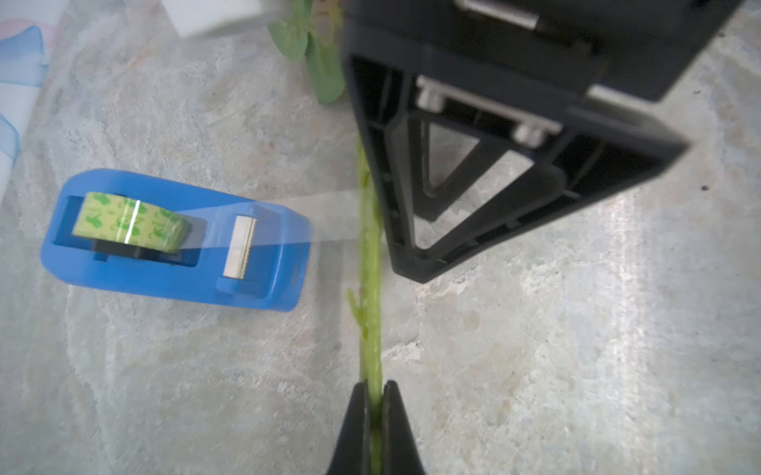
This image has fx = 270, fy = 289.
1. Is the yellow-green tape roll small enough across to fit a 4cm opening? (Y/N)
Y
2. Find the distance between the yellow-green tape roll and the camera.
11.1cm
